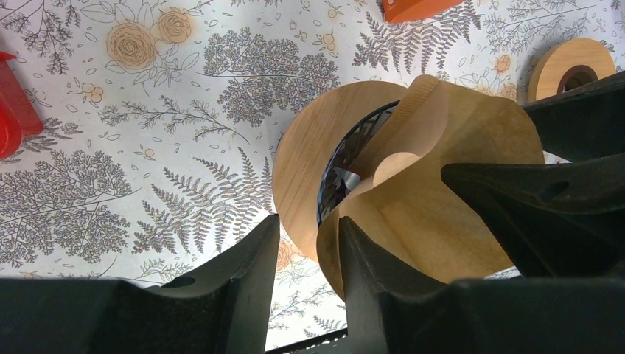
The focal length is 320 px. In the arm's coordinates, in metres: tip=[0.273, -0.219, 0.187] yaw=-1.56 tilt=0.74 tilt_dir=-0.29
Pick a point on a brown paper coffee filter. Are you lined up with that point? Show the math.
Brown paper coffee filter: at (409, 212)
Spot straight below the gripper: (293, 202)
Offset right in the image ≈ 0.057 m
Offset up in the image ≈ -0.002 m
Image right, in the arm's axes = (cos(yaw), sin(yaw)) = (cos(-1.56), sin(-1.56)) = (0.011, -1.000)
Image up, in the arm's axes = (-sin(yaw), cos(yaw)) = (1.000, 0.011)
Move = offset right · image right + offset up · image up = 0.057 · (0.011, -1.000) + (-0.002) · (1.000, 0.011) = (-0.001, -0.057) m
Goal = tip + move = (0.273, -0.219) + (-0.001, -0.057) = (0.272, -0.276) m
Distance to move = √((-0.001)² + (-0.057)²) = 0.057 m
Lined up (within 0.02 m)? 0.057 ≥ 0.02, so no
